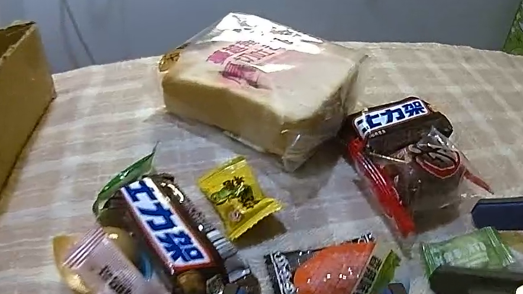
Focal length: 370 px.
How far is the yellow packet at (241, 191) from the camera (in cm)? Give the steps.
Real size ≈ 2.4 cm
Endpoints: (215, 209), (257, 182)
Size in the image = √((257 - 215)² + (209 - 182)²) = 50 px
Distance from the camera = focal length × real size / size in the image = 370 × 2.4 / 50 = 17.8 cm
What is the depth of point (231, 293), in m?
0.110
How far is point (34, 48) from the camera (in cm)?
17.8
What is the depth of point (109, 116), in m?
0.212
